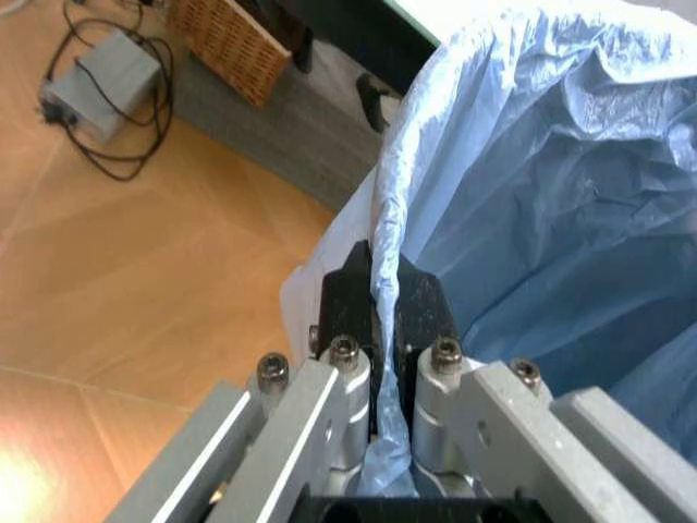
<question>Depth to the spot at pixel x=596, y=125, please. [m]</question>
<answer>0.156</answer>
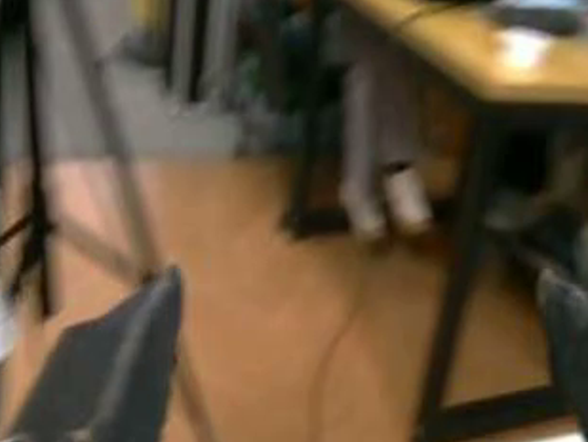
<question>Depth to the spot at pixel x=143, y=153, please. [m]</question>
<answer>2.653</answer>
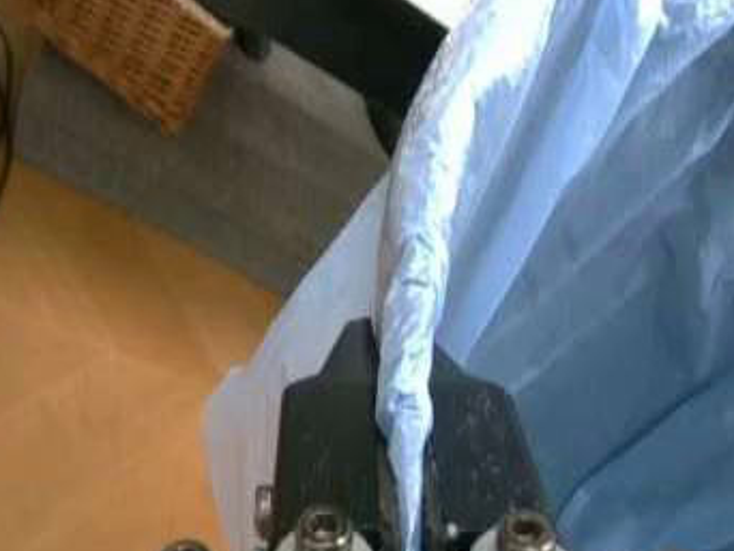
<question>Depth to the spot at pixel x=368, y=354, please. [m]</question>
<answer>0.118</answer>
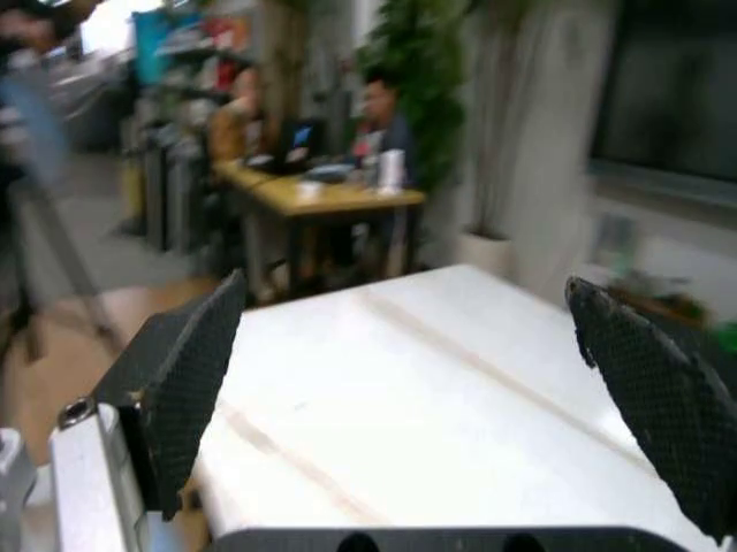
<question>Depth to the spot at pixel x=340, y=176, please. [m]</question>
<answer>1.962</answer>
